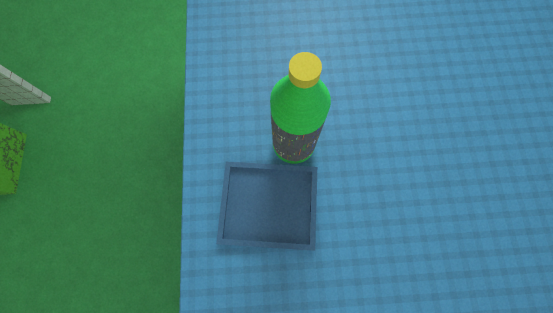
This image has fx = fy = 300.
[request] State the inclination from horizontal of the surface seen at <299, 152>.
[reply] 90 degrees
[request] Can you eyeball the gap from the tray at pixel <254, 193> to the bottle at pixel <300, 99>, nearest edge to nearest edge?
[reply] 0.006 m
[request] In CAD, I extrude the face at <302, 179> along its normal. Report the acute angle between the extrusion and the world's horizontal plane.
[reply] 90 degrees
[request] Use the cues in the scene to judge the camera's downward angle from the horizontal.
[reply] 74 degrees
